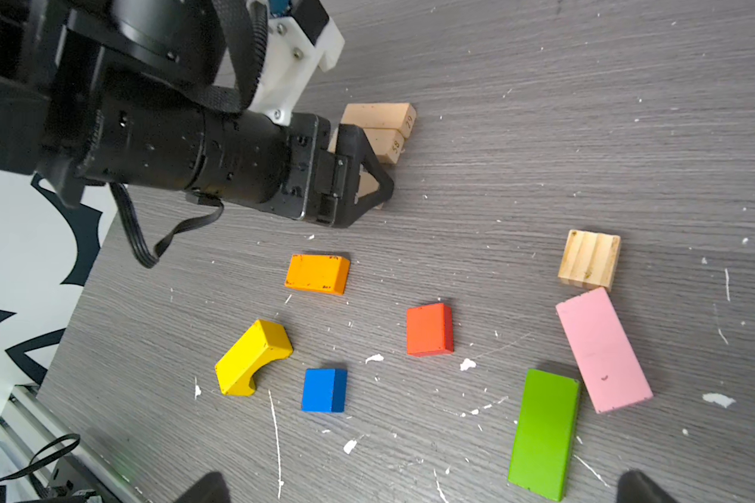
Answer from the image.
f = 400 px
Query: Given the blue block @ [323, 395] and the tan cube @ [593, 248], which one is farther from the end-effector's fingertips?
Result: The blue block
Query: Name the object, the yellow block @ [263, 345] or the pink block @ [613, 378], that is farther from the gripper's fingertips.
Result: The yellow block
Query: Looking at the image, are the gripper's fingertips to the left or to the right of the green block @ [541, 449]?
Result: Left
Query: Moving the green block @ [541, 449] so it sits at the yellow block @ [263, 345]: farther from the camera, or closer to the camera?
Result: Farther
Query: The yellow block @ [263, 345] stays where it is. Does the green block @ [541, 449] need to move up or down in the image to get there?
Result: Up
